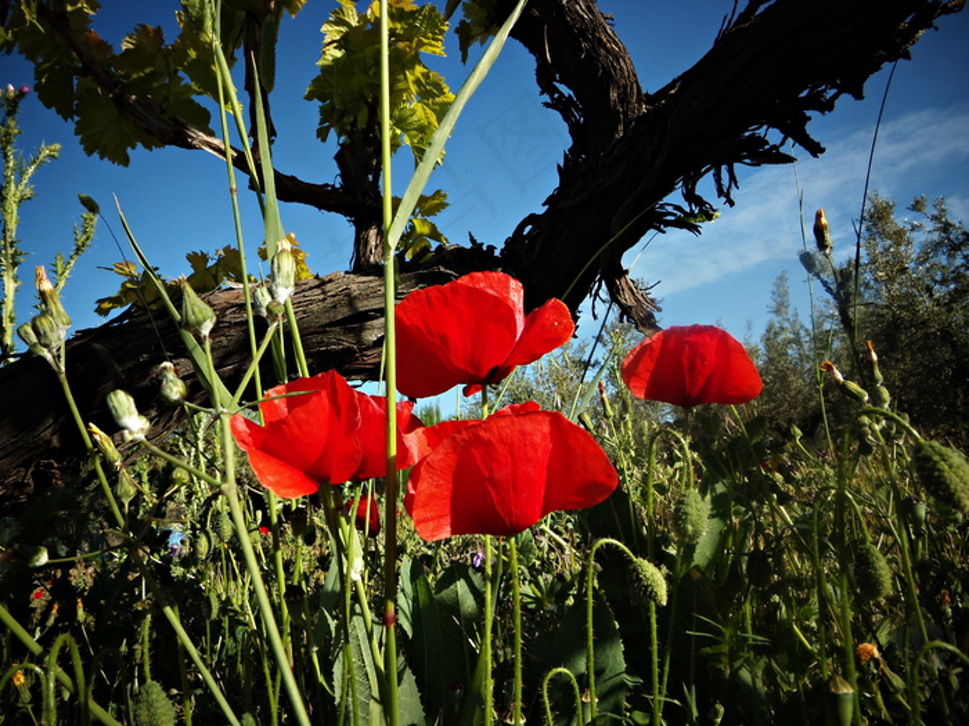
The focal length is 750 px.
How long do you think the red poppy flower near x=507, y=473 is? (Unit: mm)
68 millimetres

Report the longest visible dimension of the seed pod near x=943, y=473. (Unit: mm)
24 millimetres

For the log: distance between the seed pod near x=943, y=473 and the green plant stalk near x=241, y=246? (Unit: mm)
239 millimetres

